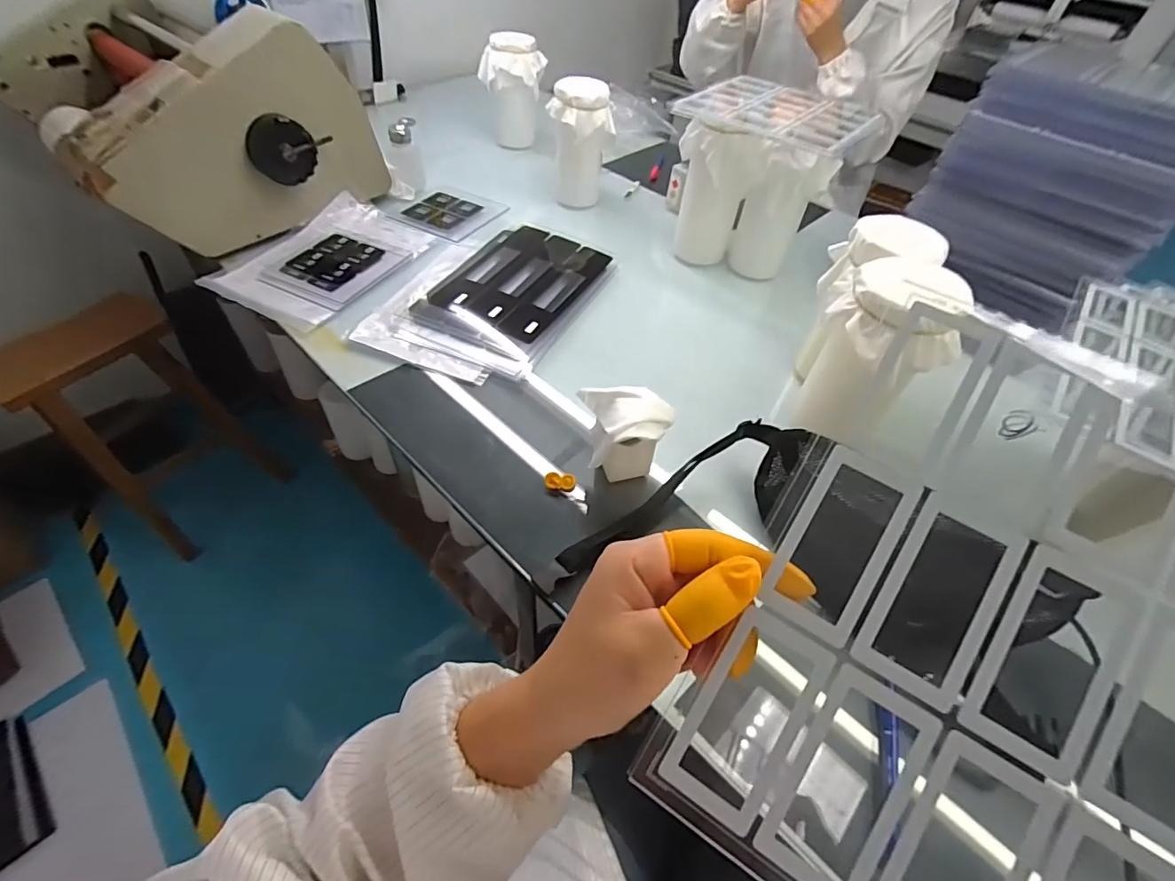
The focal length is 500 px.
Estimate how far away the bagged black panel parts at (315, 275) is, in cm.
85.4
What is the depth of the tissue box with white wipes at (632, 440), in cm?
55.9
